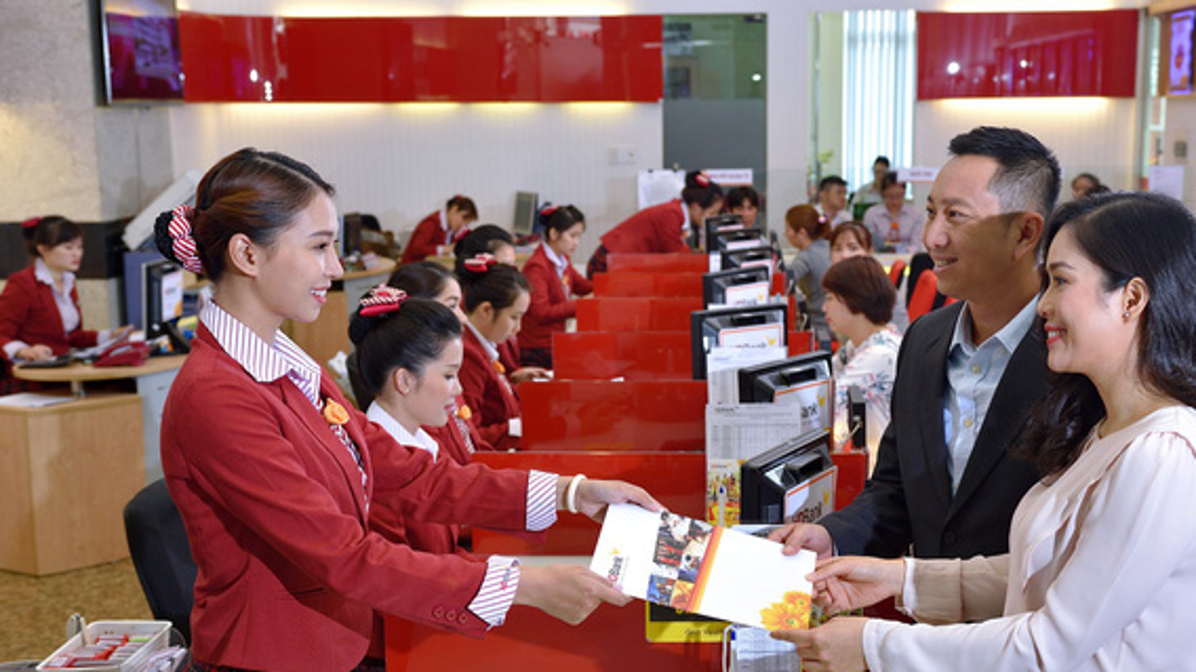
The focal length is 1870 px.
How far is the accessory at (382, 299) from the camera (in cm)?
320.0
